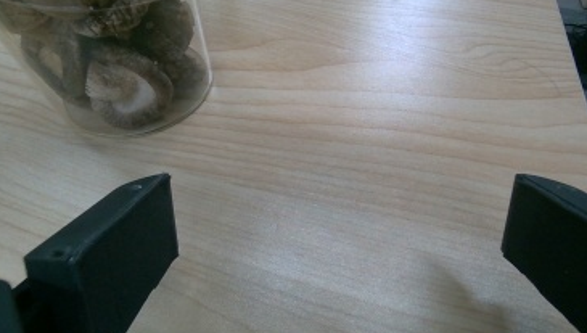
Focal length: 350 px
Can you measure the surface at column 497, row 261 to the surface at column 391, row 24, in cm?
About 12.7 centimeters.

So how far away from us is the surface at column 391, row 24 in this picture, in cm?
About 18.0 centimeters.

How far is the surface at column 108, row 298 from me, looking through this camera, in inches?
About 2.5 inches.

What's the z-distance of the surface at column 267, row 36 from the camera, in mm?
About 174 millimeters.

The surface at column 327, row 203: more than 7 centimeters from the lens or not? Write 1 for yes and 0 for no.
1

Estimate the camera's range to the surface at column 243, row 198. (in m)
About 0.122 meters.

